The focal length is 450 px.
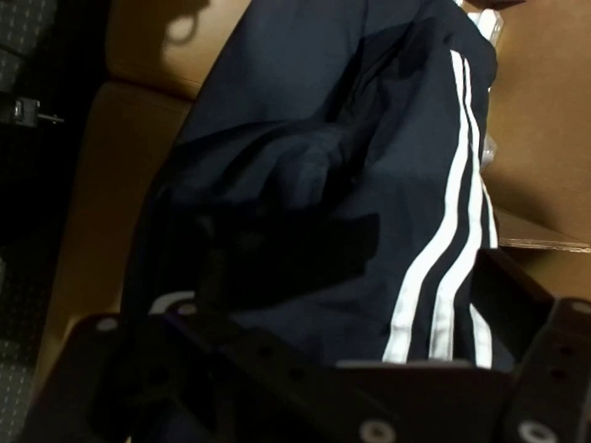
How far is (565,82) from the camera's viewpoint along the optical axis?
0.501 metres

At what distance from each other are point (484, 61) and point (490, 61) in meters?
0.033

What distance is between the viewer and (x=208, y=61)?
552 mm

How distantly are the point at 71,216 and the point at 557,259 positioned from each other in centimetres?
57.3

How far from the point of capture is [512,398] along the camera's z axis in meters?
0.079

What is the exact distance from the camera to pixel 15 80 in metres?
0.916

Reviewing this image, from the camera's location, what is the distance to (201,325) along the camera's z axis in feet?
0.352

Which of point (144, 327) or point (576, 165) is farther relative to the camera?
point (576, 165)

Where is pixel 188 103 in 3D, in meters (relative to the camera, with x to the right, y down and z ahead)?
(-0.138, -0.153, 0.574)

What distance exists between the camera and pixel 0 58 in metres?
0.903

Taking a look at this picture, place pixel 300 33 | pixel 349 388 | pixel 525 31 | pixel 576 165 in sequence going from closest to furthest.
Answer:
pixel 349 388 < pixel 300 33 < pixel 576 165 < pixel 525 31

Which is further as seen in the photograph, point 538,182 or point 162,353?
point 538,182

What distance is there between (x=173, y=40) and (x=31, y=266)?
71.7 cm

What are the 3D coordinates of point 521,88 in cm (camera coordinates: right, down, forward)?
(26.9, -15.8, 55.6)

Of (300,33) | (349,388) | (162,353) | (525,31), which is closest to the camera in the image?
(349,388)

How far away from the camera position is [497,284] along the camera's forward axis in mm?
147

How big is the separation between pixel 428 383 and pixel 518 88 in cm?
55.9

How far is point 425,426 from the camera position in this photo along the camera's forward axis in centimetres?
8.2

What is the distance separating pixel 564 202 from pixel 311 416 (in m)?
0.495

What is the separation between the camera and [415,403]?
87 mm

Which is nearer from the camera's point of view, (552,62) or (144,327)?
(144,327)

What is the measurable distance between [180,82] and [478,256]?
0.487m

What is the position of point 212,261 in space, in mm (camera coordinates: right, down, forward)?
(-27, 13, 144)
